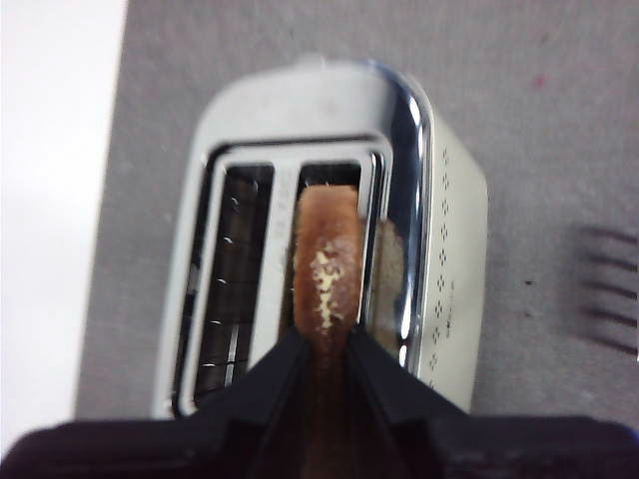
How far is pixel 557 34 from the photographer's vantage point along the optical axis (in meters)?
0.358

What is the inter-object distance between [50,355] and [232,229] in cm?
41.0

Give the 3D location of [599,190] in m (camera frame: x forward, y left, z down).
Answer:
(0.331, -0.198, -0.036)

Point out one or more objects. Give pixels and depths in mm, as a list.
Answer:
- bread (326, 261): 112 mm

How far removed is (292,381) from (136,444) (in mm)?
45

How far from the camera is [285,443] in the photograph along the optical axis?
9.4cm

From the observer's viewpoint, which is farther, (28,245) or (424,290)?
(28,245)

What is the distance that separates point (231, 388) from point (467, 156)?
254 millimetres

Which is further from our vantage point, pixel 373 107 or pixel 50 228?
pixel 50 228

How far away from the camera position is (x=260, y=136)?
0.860 ft

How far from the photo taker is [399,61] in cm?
42.2

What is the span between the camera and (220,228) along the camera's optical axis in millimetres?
275

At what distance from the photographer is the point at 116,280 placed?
22.46 inches

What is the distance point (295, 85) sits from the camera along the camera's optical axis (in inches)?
10.06

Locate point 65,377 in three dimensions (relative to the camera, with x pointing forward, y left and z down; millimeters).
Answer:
(564, 324, 171)

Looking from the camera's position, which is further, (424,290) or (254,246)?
(254,246)

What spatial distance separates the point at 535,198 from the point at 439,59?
5.94 inches

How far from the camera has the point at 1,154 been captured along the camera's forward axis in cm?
49.8
